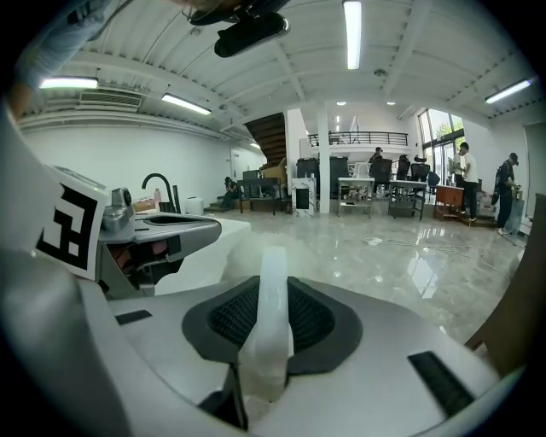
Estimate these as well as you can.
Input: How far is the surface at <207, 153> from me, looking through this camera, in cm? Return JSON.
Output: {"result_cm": 399.7}
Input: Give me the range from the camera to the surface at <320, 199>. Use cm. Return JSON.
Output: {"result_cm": 282.1}
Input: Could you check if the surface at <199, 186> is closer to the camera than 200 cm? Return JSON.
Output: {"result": false}
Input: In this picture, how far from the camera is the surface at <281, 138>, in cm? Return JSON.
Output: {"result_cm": 399.7}
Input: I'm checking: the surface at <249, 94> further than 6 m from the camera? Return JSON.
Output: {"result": false}
